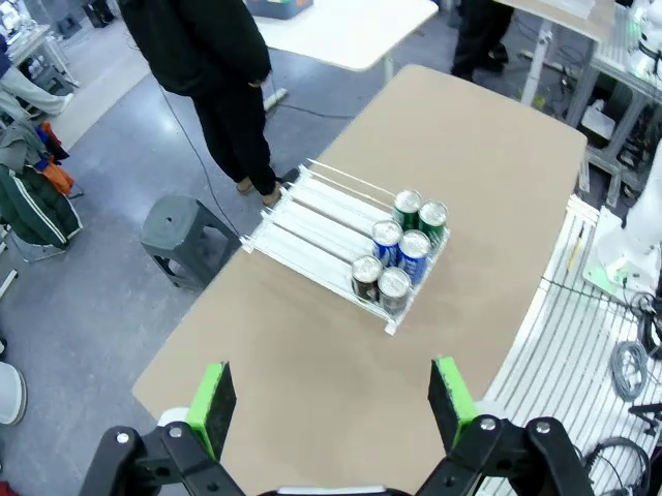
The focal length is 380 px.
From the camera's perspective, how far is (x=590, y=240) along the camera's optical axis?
2.798 feet

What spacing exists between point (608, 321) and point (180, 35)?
1476 mm

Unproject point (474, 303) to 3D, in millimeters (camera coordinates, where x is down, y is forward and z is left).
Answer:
(106, 694, -279)

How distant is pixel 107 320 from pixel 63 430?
0.703 meters

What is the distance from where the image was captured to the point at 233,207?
202.5cm

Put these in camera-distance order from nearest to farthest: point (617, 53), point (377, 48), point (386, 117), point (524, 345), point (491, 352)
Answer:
1. point (491, 352)
2. point (524, 345)
3. point (386, 117)
4. point (377, 48)
5. point (617, 53)

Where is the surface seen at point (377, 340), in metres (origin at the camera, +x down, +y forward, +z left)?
(0.172, 0.689, -0.084)

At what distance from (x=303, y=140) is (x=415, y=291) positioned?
5.609ft

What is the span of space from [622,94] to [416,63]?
144.6cm

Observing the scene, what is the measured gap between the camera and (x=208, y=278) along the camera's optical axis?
1636mm

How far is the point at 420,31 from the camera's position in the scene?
260.4cm

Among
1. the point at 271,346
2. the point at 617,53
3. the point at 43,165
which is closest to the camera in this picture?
the point at 271,346

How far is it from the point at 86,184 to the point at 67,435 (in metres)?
1.779

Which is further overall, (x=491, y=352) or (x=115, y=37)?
(x=115, y=37)

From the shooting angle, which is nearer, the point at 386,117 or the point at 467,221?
the point at 467,221

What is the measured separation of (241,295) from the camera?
2.519 ft

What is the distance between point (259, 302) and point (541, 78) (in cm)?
260.2

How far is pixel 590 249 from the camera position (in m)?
0.838

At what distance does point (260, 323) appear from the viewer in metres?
0.733

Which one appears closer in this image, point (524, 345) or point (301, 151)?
point (524, 345)

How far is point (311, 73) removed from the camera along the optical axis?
2.482 m

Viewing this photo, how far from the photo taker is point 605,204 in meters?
1.645

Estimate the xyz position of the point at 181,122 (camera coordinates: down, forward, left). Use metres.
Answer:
(-0.929, 2.452, 1.103)
